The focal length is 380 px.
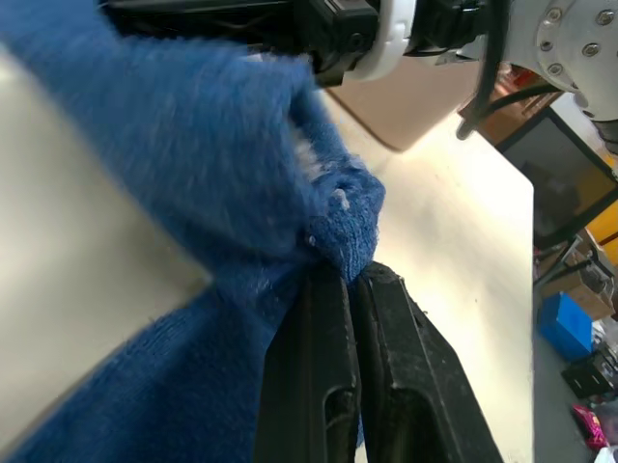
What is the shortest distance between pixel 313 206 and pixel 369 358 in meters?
0.031

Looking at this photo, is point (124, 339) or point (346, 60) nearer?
point (124, 339)

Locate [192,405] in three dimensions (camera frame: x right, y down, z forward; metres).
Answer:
(-0.032, 0.049, 0.105)

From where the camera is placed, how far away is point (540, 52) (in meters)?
0.157

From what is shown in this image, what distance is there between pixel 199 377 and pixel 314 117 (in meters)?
0.078

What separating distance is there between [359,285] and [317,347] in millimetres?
20

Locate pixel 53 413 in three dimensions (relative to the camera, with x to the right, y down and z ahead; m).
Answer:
(-0.062, 0.045, 0.092)

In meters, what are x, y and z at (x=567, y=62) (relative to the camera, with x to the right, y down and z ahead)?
(0.104, -0.067, 0.151)

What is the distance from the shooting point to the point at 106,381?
0.323 ft

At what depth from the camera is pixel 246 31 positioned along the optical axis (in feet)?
0.419

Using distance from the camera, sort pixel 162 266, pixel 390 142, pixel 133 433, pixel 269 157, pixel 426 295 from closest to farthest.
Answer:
pixel 269 157 < pixel 133 433 < pixel 162 266 < pixel 426 295 < pixel 390 142

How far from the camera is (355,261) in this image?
7.9 centimetres

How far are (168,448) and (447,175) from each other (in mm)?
343

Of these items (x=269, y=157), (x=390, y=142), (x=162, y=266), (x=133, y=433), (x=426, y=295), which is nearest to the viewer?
(x=269, y=157)

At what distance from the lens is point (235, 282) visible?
101 millimetres

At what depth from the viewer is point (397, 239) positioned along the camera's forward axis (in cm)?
24.4

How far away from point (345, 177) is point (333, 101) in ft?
0.842

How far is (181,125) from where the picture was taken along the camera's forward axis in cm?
7.0

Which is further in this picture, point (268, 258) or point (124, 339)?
point (124, 339)

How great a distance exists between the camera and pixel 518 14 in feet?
0.501

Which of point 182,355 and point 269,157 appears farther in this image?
point 182,355

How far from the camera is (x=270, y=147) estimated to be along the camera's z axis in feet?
0.223

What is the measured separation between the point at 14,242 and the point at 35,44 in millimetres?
56
